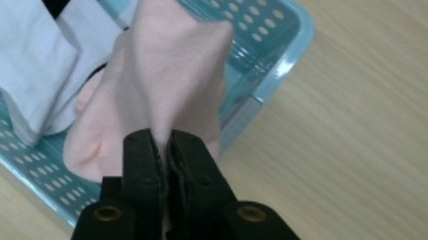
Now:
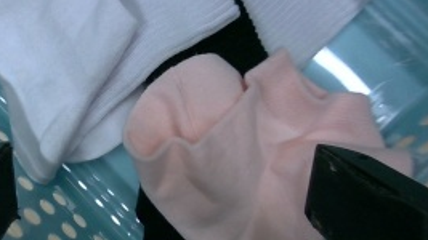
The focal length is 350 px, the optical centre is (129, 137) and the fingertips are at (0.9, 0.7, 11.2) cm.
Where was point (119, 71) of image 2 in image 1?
[70, 78]
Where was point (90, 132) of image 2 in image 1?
[56, 115]
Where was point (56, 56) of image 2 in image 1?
[34, 73]
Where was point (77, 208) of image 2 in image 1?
[53, 161]
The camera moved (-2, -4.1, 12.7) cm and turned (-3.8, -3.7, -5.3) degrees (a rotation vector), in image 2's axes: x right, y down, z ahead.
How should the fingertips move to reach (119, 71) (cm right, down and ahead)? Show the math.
Same point in image 1: (70, 78)
Lens distortion: small
Corrected for the turn = (70, 78) rotated by (3.8, 3.7, 5.3) degrees = (99, 50)
Parallax in y = 50 - 71 = -21 px
Pixels from centre = 50 - 137 = -87 px
Depth = (focal length · move down - pixels from centre · move ahead) / parallax = (350 · (-4.1) - (-87) · 12.7) / (-21) = (-1435 - (-1104.9)) / (-21) = -330.1 / (-21) = 15.7 cm
Right of the camera = (x - centre x) · depth / focal length = (119 - 129) · 15.7 / 350 = -0.4 cm
Down from the camera = (y - centre y) · depth / focal length = (71 - 137) · 15.7 / 350 = -3.0 cm
Offset = (right, down, depth) - fingertips = (-0.4, -3.0, 15.7) - (0.9, 0.7, 11.2) = (-1.3, -3.7, 4.5) cm
Between the fingers? no
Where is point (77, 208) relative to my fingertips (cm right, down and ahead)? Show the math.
Same point in image 1: (53, 161)
Lens distortion: small
Corrected for the turn = (53, 161) rotated by (3.8, 3.7, 5.3) degrees = (76, 132)
Parallax in y = 132 - 208 = -76 px
Pixels from centre = 132 - 137 = -5 px
Depth = (focal length · move down - pixels from centre · move ahead) / parallax = (350 · (-4.1) - (-5) · 12.7) / (-76) = (-1435 - (-63.5)) / (-76) = -1371.5 / (-76) = 18.0 cm
Right of the camera = (x - centre x) · depth / focal length = (77 - 129) · 18.0 / 350 = -2.7 cm
Down from the camera = (y - centre y) · depth / focal length = (208 - 137) · 18.0 / 350 = 3.7 cm
Offset = (right, down, depth) - fingertips = (-2.7, 3.7, 18.0) - (0.9, 0.7, 11.2) = (-3.6, 3.0, 6.8) cm
Between the fingers? no
